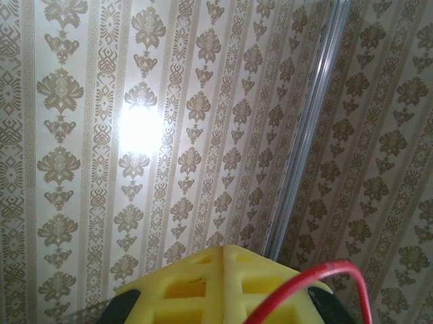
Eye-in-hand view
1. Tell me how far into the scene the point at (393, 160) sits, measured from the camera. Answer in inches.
27.6in
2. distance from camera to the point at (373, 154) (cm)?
74.0cm
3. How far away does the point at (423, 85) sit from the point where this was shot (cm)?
64.4cm
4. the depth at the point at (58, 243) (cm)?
52.3cm
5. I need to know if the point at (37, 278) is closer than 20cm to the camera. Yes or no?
no
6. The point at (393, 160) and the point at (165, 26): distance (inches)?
25.9in
